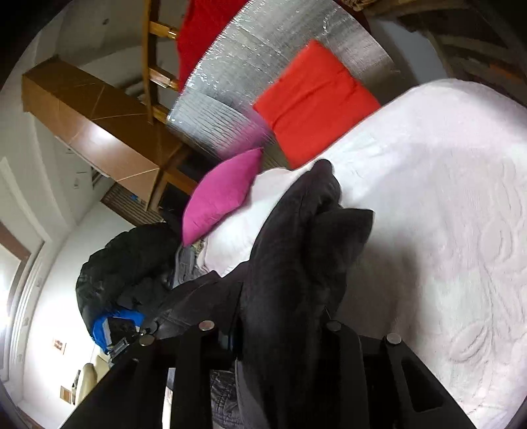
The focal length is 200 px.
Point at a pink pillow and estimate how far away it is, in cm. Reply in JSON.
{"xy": [220, 192], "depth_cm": 65.4}
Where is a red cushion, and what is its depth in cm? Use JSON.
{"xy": [315, 100], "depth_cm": 56.8}
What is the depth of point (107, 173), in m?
0.970
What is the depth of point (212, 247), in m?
0.794
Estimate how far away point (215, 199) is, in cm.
65.5
